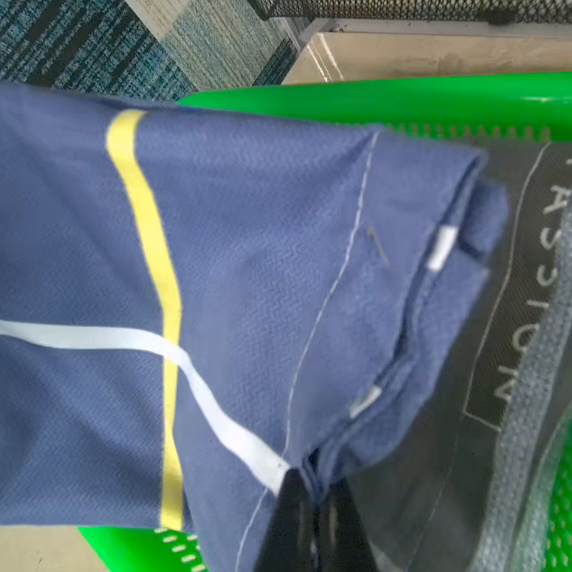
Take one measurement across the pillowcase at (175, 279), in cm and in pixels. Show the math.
True size ≈ 14.3 cm
Edges: (144, 526), (197, 108)
Apparent size = sqrt((197 - 144)^2 + (526 - 108)^2) = 421 px
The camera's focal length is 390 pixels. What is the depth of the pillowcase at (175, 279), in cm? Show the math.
Distance = focal length * true size / apparent size = 390 * 14.3 / 421 = 13.2 cm
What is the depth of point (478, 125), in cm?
20.1
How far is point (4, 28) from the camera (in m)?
0.31
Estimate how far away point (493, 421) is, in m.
0.14
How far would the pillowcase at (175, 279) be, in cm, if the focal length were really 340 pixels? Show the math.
Distance = focal length * true size / apparent size = 340 * 14.3 / 421 = 11.5 cm
